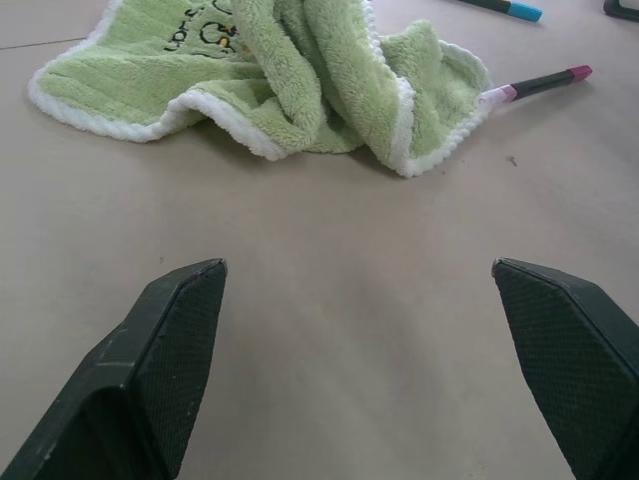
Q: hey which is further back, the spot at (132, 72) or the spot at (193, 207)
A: the spot at (132, 72)
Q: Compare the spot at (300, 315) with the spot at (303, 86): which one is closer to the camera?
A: the spot at (300, 315)
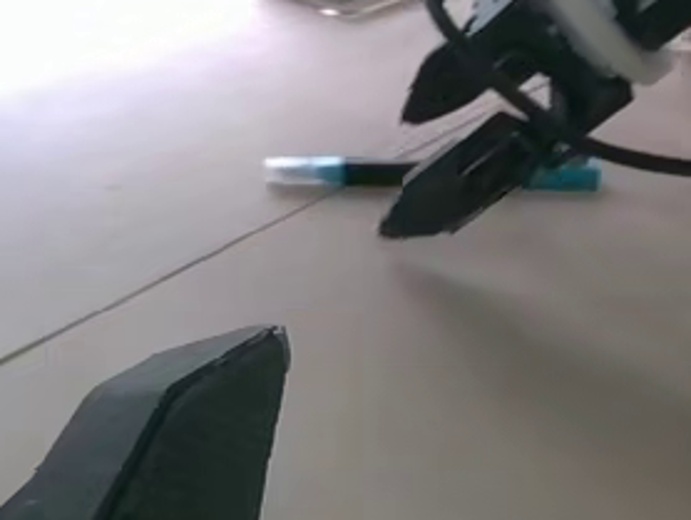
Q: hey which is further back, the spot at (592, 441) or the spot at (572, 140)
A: the spot at (572, 140)
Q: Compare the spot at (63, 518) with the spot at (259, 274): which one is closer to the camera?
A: the spot at (63, 518)
